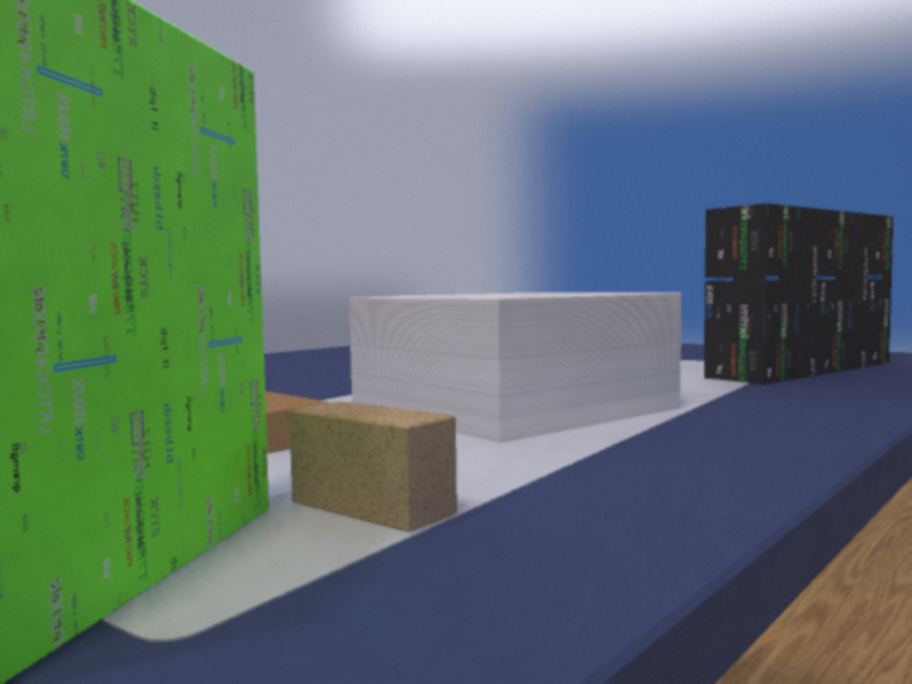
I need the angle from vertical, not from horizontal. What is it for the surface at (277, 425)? 0 deg
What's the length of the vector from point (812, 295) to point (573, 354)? 308 mm
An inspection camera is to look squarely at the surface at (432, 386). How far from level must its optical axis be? 0 deg
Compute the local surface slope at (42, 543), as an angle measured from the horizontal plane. 90 deg
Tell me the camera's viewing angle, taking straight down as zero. 86 deg
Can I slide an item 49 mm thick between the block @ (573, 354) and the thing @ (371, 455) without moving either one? Yes
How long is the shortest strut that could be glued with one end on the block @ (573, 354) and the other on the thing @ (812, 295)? 137 mm
